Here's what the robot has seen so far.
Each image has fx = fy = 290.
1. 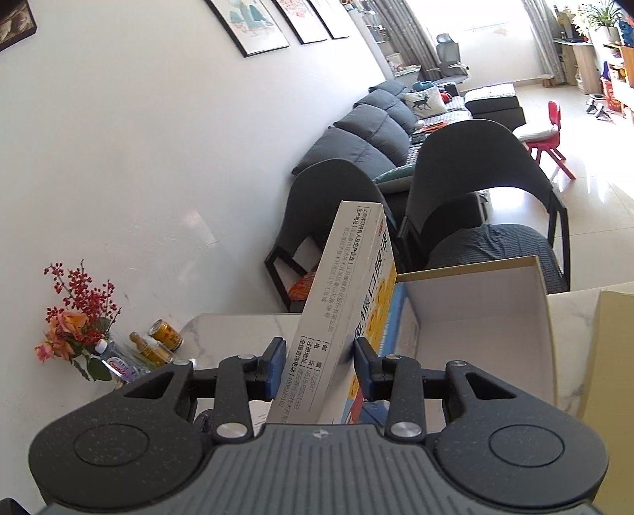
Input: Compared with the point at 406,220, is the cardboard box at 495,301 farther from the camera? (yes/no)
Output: no
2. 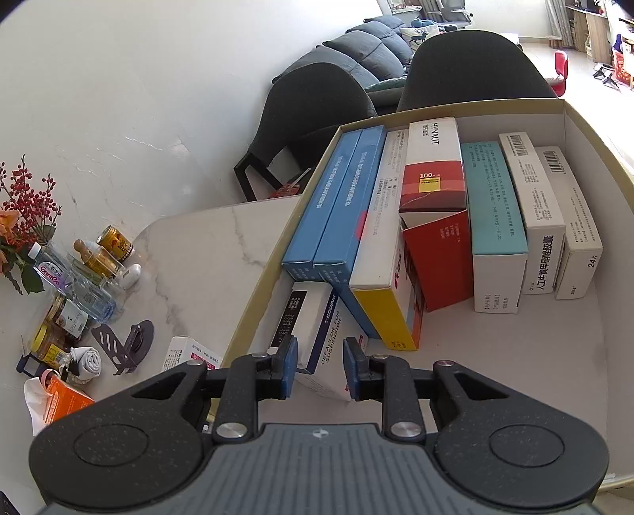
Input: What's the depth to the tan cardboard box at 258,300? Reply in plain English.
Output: Approximately 7.0 inches.
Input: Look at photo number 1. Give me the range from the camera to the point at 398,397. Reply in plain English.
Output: It's roughly 2.8 inches from the lens.
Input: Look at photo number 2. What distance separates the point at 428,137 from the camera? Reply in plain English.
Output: About 8.5 inches.
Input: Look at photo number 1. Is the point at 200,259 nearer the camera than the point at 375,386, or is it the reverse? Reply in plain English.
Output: The nearer one is the point at 375,386.
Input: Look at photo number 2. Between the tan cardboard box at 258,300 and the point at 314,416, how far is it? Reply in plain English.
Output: ~4.7 inches
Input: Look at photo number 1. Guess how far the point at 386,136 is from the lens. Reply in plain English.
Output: 69.2 inches, roughly.
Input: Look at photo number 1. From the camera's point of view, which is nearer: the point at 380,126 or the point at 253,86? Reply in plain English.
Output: Going with the point at 253,86.
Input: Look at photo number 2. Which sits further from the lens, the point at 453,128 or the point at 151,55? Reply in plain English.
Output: That's the point at 151,55.
